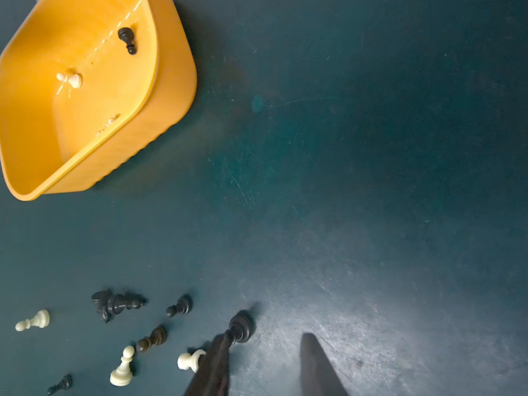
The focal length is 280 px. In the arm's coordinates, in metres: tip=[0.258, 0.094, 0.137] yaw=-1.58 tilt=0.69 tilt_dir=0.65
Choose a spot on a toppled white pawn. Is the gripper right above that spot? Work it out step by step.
Toppled white pawn: at (40, 320)
Where the gripper would land: (335, 276)
Gap right in the picture ~ -0.384 m
Gap up in the picture ~ -0.092 m
Picture right, in the arm's axes = (cos(yaw), sin(yaw)) = (cos(-1.58), sin(-1.58)) = (-0.009, -1.000)
Picture up, in the arm's axes = (-sin(yaw), cos(yaw)) = (1.000, -0.009)
Move = gap right * picture right + gap up * picture up = -0.384 * (-0.009, -1.000) + (-0.092) * (1.000, -0.009) = (-0.089, 0.385) m
Target = tip + move = (0.258, 0.094) + (-0.089, 0.385) = (0.169, 0.479) m
Distance to move = sqrt((-0.089)**2 + 0.385**2) = 0.395 m
Lined up (within 0.02 m)? 0.395 >= 0.02, so no
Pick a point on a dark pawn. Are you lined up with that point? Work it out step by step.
Dark pawn: at (157, 339)
Where the gripper would land: (335, 276)
Gap right in the picture ~ -0.173 m
Gap up in the picture ~ -0.075 m
Picture right, in the arm's axes = (cos(yaw), sin(yaw)) = (cos(-1.58), sin(-1.58)) = (-0.009, -1.000)
Picture up, in the arm's axes = (-sin(yaw), cos(yaw)) = (1.000, -0.009)
Move = gap right * picture right + gap up * picture up = -0.173 * (-0.009, -1.000) + (-0.075) * (1.000, -0.009) = (-0.073, 0.174) m
Target = tip + move = (0.258, 0.094) + (-0.073, 0.174) = (0.185, 0.268) m
Distance to move = sqrt((-0.073)**2 + 0.174**2) = 0.189 m
Lined up (within 0.02 m)? 0.189 >= 0.02, so no
